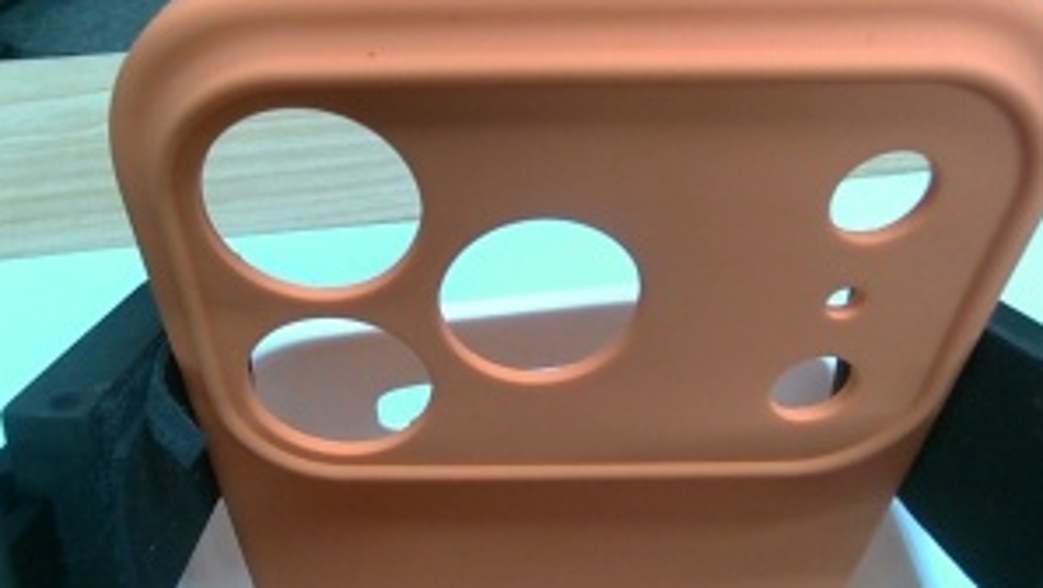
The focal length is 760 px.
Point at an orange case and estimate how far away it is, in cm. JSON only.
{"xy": [586, 544], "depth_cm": 8.6}
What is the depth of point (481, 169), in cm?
6.1
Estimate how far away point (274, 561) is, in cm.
8.9
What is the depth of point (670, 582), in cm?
9.0
